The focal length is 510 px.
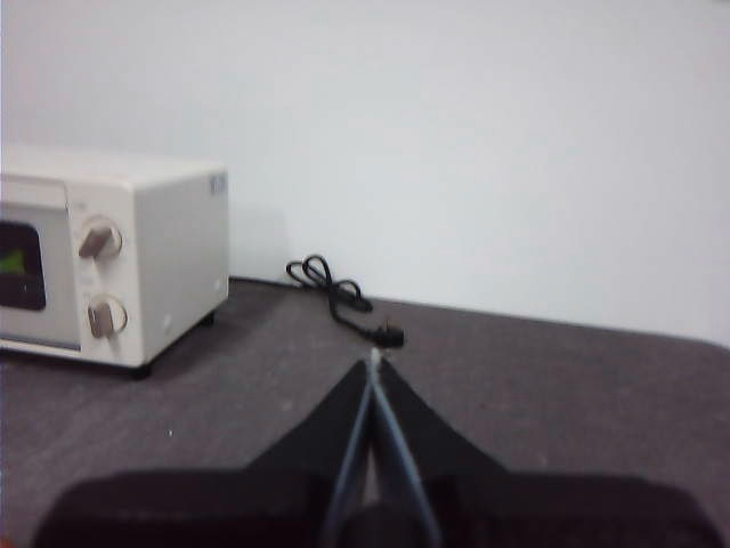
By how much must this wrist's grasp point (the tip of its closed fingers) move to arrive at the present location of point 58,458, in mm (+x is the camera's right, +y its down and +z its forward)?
(-246, 119, 268)

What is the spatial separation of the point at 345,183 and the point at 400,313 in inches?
8.39

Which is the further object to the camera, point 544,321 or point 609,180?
point 544,321

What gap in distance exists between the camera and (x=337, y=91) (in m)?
0.742

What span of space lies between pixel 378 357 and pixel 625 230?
698 mm

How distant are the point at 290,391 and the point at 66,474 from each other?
20.4 centimetres

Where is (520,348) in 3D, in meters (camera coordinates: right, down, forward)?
(0.193, 0.101, 0.678)

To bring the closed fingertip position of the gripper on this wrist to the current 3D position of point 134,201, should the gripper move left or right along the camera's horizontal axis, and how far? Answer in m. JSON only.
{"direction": "left", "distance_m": 0.209}

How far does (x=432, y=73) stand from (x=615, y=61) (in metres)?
0.239

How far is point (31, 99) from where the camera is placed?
0.811 metres

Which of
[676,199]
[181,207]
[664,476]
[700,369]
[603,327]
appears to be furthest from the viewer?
[603,327]

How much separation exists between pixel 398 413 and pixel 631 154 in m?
0.726

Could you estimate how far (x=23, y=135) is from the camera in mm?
828

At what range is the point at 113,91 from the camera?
789 millimetres

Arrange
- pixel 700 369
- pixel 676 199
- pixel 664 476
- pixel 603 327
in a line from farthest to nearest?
pixel 603 327 > pixel 676 199 > pixel 700 369 > pixel 664 476

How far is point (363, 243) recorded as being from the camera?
0.797m

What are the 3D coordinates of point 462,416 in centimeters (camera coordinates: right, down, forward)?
(8.8, 14.4, 51.5)

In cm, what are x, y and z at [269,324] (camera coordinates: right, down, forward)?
(-13.8, 7.0, 68.1)

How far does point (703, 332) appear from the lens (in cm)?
76.2

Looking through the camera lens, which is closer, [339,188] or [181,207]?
[181,207]

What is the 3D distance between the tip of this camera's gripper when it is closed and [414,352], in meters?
0.515

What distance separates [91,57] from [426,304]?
63.2 centimetres

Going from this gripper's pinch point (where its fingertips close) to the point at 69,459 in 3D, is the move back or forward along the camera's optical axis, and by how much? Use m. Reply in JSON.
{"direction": "forward", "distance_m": 0.268}

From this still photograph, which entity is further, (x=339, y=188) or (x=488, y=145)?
(x=339, y=188)

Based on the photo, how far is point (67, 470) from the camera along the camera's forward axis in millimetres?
391

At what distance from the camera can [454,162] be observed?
0.744m

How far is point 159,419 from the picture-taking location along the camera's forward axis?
46.1cm
